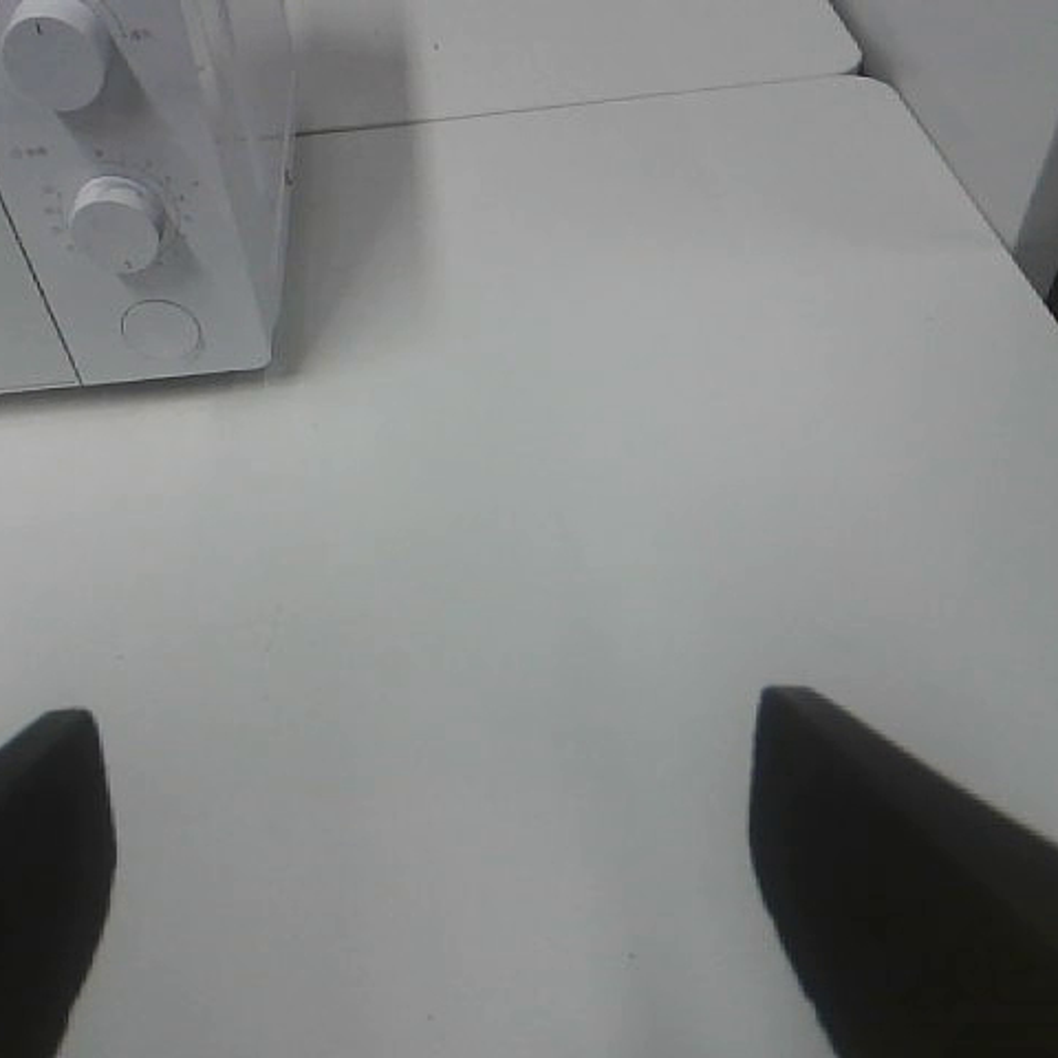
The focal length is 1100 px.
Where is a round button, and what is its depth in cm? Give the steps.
Position in the image: (54, 45)
Opposite edges: (3, 56), (111, 56)
Size in pixels = 111 − 3 = 108 px
Physical size ≈ 3.8 cm
Depth = focal length × physical size / size in pixels = 1100 × 3.8 / 108 = 38.7 cm
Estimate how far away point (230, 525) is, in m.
0.477
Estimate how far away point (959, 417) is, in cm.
49.2
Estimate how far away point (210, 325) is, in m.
0.508
